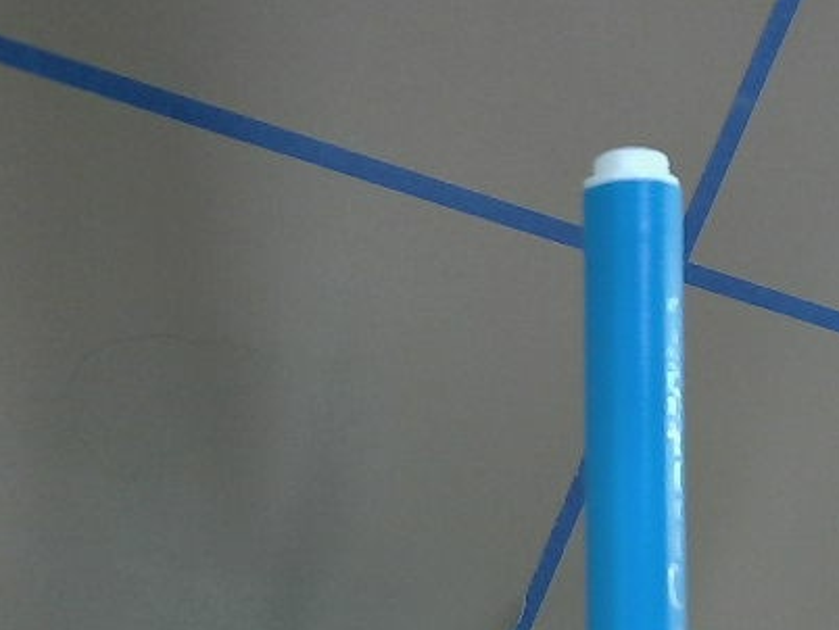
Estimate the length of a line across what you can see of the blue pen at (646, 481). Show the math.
Physical span ≈ 1.4 cm
Opposite edges: (587, 482), (683, 481)
Apparent span = sqrt((683 - 587)^2 + (482 - 481)^2) = 96 px
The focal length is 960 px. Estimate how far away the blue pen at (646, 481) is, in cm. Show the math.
Depth = focal length * physical span / apparent span = 960 * 1.4 / 96 = 14.0 cm
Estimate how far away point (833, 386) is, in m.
0.473
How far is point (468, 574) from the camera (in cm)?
46.9
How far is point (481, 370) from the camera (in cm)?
43.4
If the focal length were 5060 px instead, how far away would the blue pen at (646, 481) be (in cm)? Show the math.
Depth = focal length * physical span / apparent span = 5060 * 1.4 / 96 = 73.8 cm
